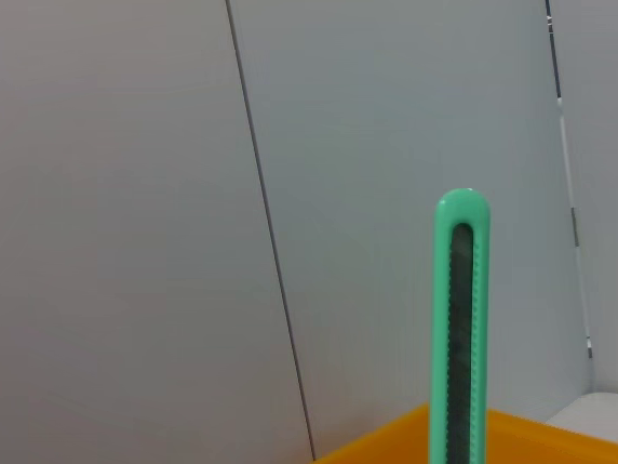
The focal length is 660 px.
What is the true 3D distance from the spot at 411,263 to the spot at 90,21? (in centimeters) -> 32.1 cm
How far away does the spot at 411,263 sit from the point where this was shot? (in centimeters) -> 57.6 cm
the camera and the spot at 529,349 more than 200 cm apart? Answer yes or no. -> No
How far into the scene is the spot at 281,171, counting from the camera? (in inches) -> 19.3 in
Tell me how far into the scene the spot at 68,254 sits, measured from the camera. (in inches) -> 15.4 in
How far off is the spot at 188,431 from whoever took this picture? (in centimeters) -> 43.9 cm
